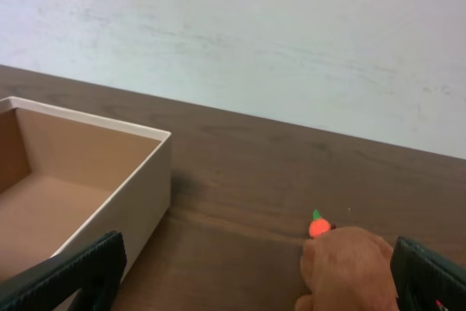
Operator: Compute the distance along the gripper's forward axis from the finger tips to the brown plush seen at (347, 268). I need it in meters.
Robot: 0.09 m more.
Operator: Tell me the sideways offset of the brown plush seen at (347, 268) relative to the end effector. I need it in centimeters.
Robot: 7 cm to the right, roughly.
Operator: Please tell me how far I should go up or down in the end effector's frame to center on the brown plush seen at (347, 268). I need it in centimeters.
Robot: Go 10 cm down.
